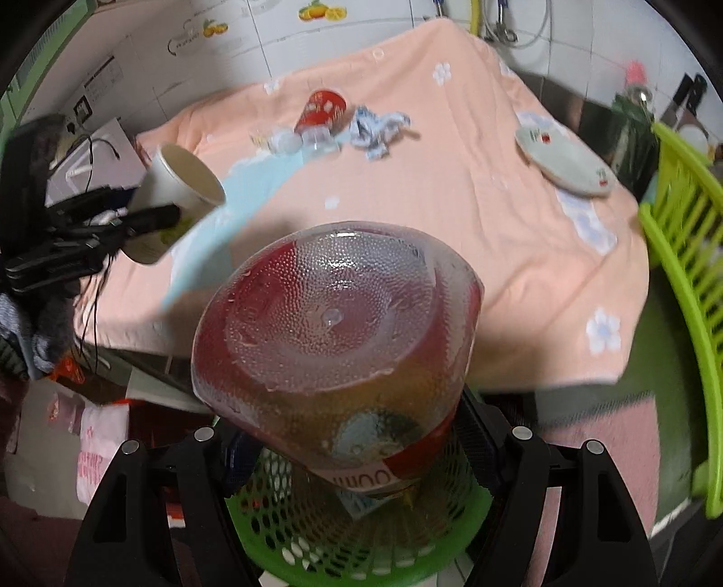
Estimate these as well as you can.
excess range of point (556,200) relative to point (420,296): 20.0 cm
nearer the camera, point (377,525) or point (516,299): Point (516,299)
estimated depth of point (490,214): 27.6 cm
point (517,421) distance from lens: 19.5 cm
